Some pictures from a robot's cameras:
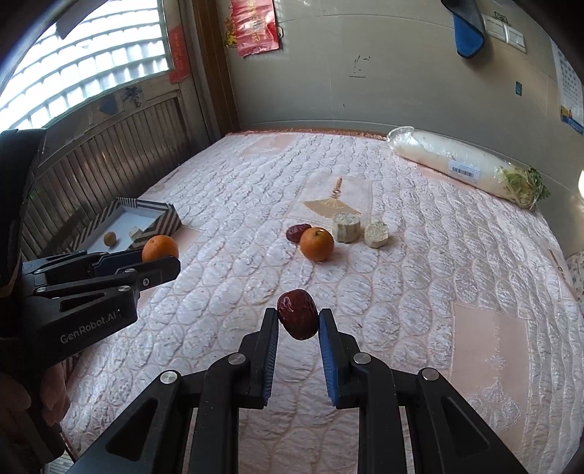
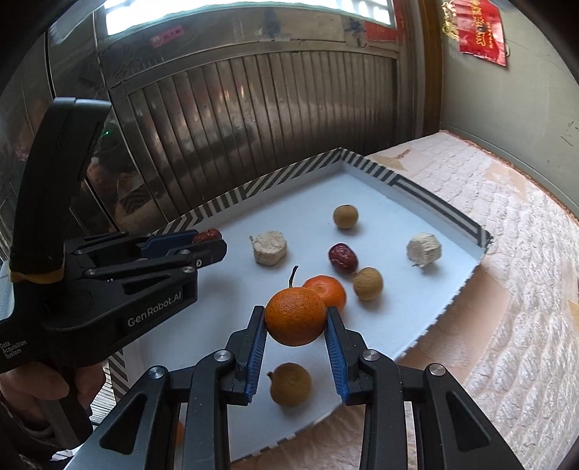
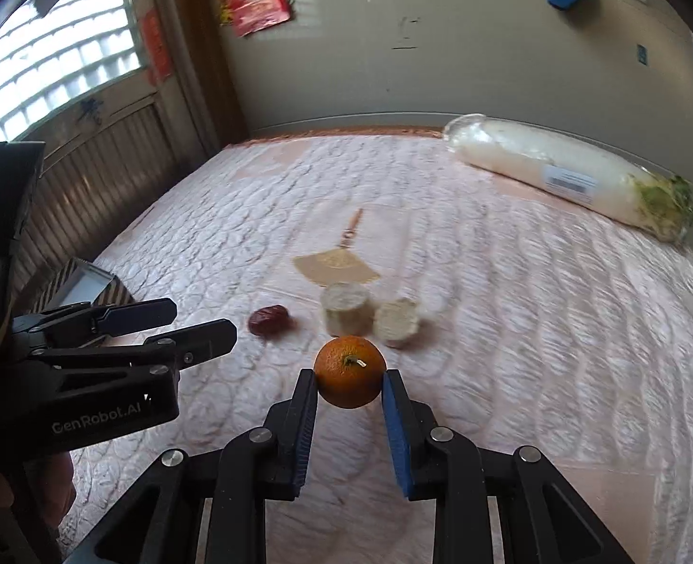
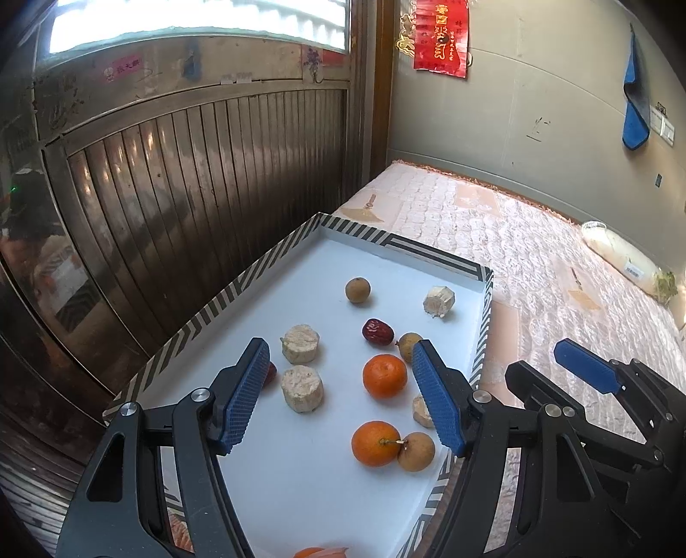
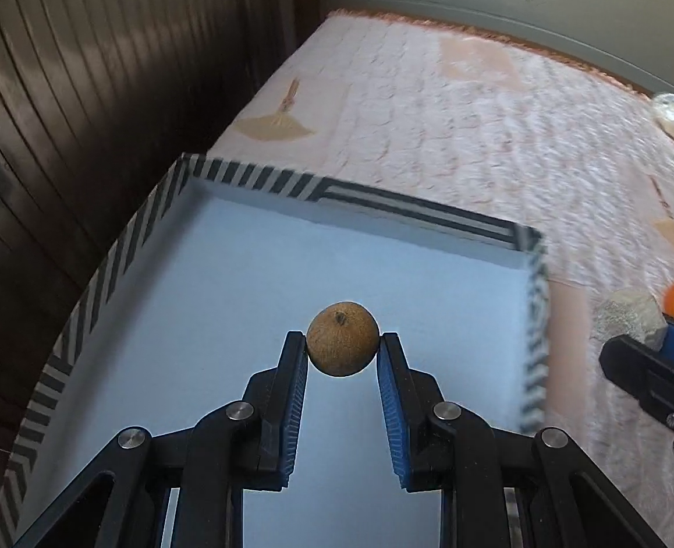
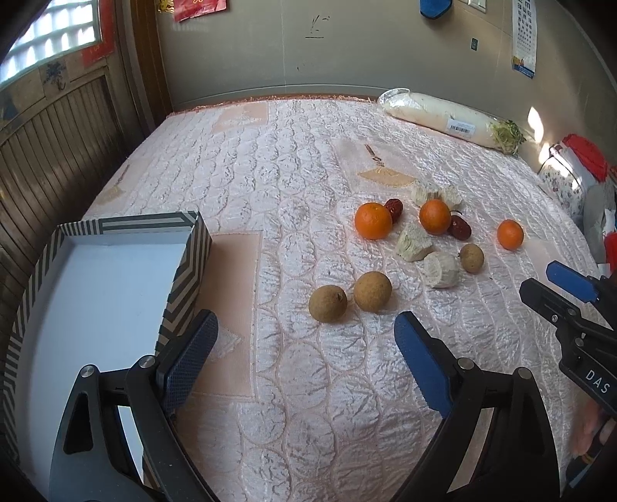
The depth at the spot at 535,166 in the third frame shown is 242 millimeters.
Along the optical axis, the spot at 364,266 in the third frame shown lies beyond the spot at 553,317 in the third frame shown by 63 millimeters.
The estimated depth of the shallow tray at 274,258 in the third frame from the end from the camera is 276 millimeters.
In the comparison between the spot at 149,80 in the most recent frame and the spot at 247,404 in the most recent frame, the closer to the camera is the spot at 247,404 in the most recent frame.
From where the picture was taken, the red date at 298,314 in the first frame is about 115 millimeters away.
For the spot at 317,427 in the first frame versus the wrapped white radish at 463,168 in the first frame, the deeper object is the wrapped white radish at 463,168 in the first frame.
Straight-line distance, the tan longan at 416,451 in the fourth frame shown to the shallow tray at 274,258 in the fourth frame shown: 225 millimeters.
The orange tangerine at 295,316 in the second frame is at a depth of 103 millimeters.
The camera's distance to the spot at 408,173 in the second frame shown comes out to 284 millimeters.
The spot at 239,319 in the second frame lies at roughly 169 millimeters from the camera.
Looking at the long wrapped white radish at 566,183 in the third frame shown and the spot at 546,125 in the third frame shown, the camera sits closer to the long wrapped white radish at 566,183 in the third frame shown.
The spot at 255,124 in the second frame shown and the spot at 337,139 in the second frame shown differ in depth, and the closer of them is the spot at 255,124 in the second frame shown.
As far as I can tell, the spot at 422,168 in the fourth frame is 598 millimeters from the camera.
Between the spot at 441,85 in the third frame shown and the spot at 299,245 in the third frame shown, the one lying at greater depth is the spot at 441,85 in the third frame shown.
